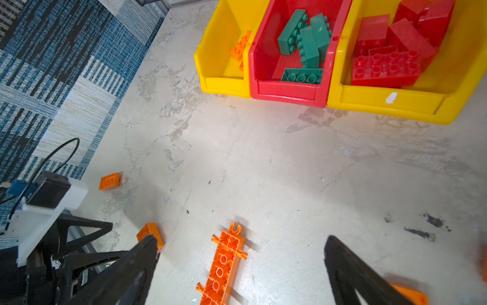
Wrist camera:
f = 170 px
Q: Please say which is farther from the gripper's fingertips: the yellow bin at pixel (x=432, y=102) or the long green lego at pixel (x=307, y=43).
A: the long green lego
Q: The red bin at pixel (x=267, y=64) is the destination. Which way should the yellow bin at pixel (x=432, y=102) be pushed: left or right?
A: left
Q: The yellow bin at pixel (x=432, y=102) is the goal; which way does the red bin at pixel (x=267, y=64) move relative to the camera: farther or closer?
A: closer
